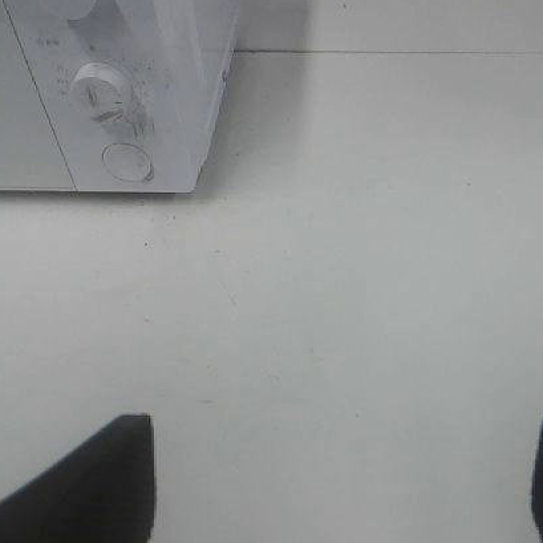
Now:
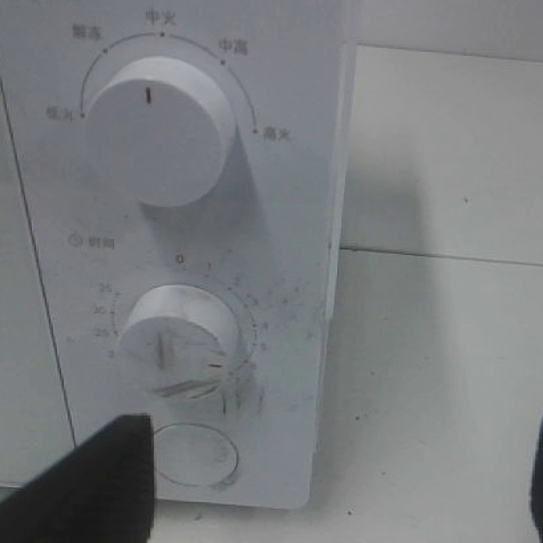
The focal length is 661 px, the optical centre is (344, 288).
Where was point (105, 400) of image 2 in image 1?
[74, 132]
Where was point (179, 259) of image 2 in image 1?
[92, 48]
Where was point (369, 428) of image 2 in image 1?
[244, 159]
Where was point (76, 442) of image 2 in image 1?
[65, 159]
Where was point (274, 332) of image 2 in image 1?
[148, 86]
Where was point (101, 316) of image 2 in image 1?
[61, 83]
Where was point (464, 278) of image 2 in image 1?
[328, 66]
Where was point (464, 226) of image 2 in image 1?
[338, 27]
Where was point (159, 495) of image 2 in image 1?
[115, 189]
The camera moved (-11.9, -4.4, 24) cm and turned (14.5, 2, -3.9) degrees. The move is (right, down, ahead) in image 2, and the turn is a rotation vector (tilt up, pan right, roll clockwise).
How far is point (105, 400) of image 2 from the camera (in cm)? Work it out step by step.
Same point in image 1: (74, 132)
Lens distortion: small
With the camera's turn undone = (74, 132) rotated by (-14.5, -2, 3.9) degrees = (61, 283)
Parallax in y = 283 - 400 = -117 px
Pixels from centre = 283 - 288 = -5 px
Depth = (focal length * move down - pixels from centre * move ahead) / parallax = (661 * (-4.4) - (-5) * 24) / (-117) = (-2908.4 - (-120)) / (-117) = -2788.4 / (-117) = 23.8 cm
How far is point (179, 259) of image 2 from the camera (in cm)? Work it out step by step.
Same point in image 1: (92, 48)
Lens distortion: small
With the camera's turn undone = (92, 48) rotated by (-14.5, -2, 3.9) degrees = (92, 207)
Parallax in x = 92 - 179 = -87 px
Pixels from centre = 92 - 344 = -252 px
Depth = (focal length * move right - pixels from centre * move ahead) / parallax = (661 * (-11.9) - (-252) * 24) / (-87) = (-7865.9 - (-6048)) / (-87) = -1817.9 / (-87) = 20.9 cm
